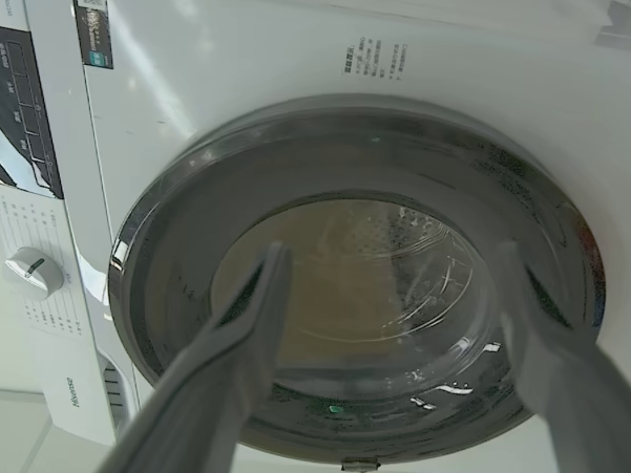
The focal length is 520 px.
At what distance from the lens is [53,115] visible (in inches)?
18.37

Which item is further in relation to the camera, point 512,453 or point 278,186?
point 512,453

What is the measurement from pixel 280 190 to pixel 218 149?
0.064m

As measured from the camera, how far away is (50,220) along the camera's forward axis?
0.539 meters

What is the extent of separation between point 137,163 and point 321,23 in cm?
20.7

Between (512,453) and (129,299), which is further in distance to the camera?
(512,453)

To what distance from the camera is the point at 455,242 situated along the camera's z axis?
1.767ft

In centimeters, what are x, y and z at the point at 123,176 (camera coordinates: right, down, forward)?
(-17.1, -5.5, 49.0)

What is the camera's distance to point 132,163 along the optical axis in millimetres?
480

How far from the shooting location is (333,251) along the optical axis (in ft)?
1.851

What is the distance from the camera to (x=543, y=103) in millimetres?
408

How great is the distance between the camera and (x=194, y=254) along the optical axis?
495 mm

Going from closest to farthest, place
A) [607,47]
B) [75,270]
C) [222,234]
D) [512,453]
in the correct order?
[607,47] < [222,234] < [75,270] < [512,453]

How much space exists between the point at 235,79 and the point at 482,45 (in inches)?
7.73

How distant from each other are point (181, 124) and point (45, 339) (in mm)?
361

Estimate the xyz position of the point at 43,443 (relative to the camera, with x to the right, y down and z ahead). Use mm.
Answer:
(-766, 586, 1567)

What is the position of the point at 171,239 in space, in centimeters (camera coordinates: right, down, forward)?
(-12.5, 0.2, 47.6)

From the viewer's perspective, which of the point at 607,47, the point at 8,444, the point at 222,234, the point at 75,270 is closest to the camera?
the point at 607,47

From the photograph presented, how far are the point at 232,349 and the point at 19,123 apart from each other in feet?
1.567

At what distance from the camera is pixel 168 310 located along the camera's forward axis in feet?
1.761

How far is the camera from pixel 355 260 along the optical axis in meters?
0.573

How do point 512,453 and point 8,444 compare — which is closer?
point 512,453

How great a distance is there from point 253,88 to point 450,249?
27.0 centimetres
